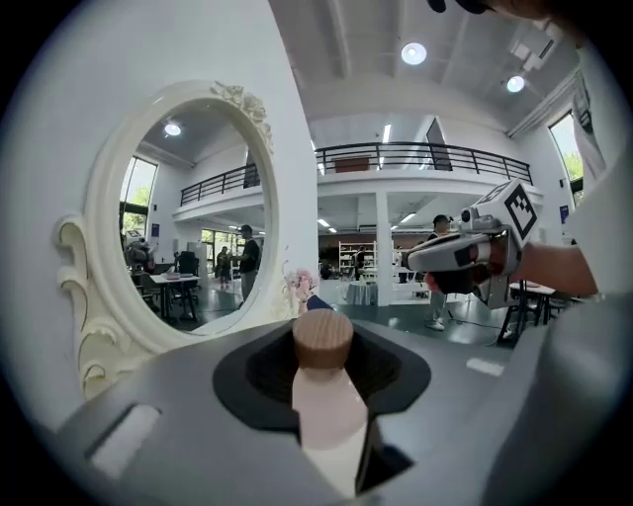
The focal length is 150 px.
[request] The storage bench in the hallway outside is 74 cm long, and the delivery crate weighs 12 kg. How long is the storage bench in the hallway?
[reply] The storage bench in the hallway is 74 cm long.
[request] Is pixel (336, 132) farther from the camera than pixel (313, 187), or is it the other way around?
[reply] pixel (336, 132)
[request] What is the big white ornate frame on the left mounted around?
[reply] An oval mirror
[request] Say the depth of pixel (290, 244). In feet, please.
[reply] 2.1
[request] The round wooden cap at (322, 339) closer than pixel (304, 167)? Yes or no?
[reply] yes
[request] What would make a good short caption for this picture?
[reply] Fisheye view of a bright, high-ceilinged workspace
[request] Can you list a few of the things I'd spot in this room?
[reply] Oval mirror, balcony railing, pink flowers, ceiling lights, tables
